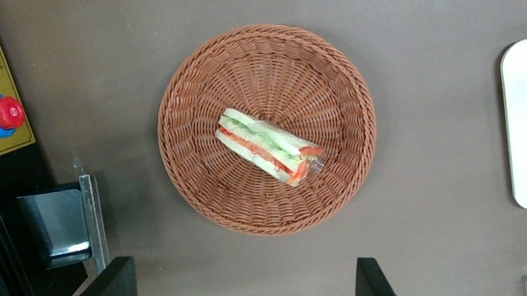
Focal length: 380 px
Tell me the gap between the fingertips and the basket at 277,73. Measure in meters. 0.385
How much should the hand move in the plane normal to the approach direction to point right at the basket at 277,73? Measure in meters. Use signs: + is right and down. (0.015, -0.089)
